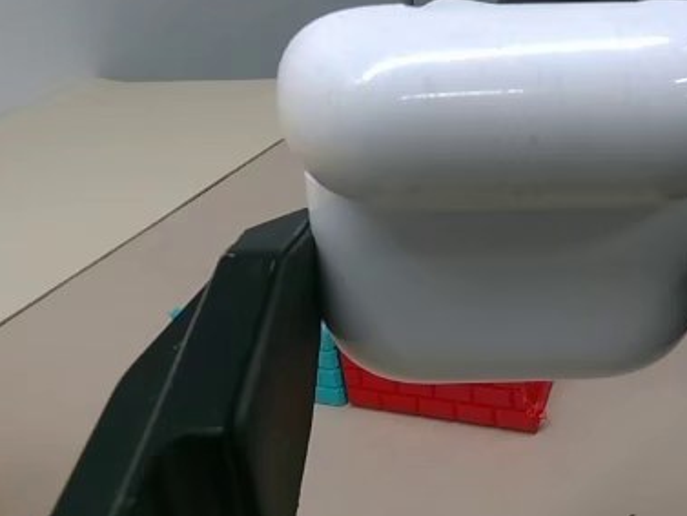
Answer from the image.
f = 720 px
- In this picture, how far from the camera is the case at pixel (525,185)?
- approx. 7.2 centimetres
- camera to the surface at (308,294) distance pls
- approx. 9.0 centimetres
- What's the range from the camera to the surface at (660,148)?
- approx. 6.7 centimetres
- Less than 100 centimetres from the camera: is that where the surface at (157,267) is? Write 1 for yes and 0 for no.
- 1
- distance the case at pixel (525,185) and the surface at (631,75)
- approx. 1.5 centimetres
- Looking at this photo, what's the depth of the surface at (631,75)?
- approx. 6.6 centimetres
